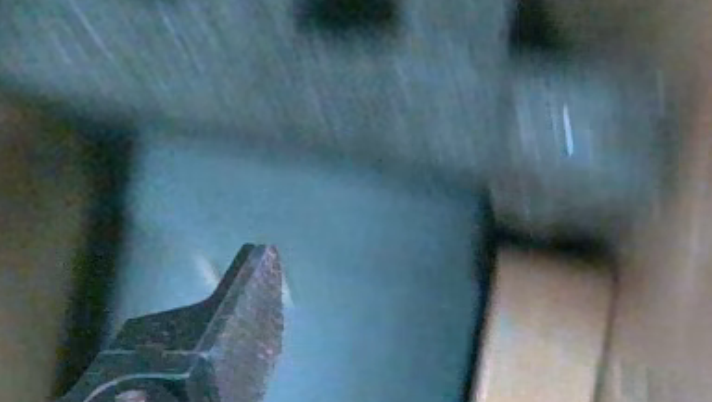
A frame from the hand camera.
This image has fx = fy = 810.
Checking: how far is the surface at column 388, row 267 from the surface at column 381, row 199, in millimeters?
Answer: 29 mm
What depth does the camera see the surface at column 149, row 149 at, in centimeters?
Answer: 34.5 cm
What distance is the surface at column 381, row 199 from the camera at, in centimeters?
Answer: 34.0 cm
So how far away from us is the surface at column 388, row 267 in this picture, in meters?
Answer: 0.340 m
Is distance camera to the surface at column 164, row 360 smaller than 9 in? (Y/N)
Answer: Y
